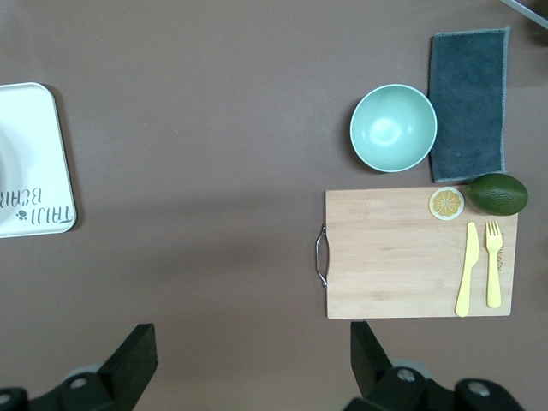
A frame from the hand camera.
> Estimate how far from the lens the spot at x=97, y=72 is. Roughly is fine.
22 inches
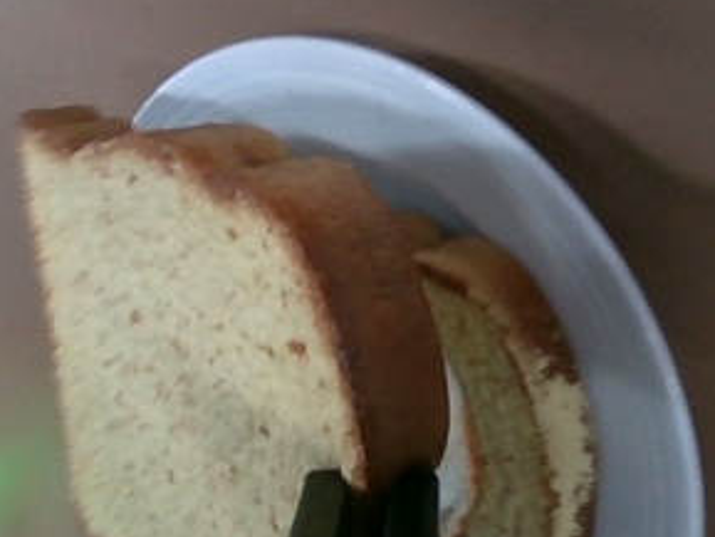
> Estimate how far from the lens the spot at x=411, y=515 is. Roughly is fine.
6 inches
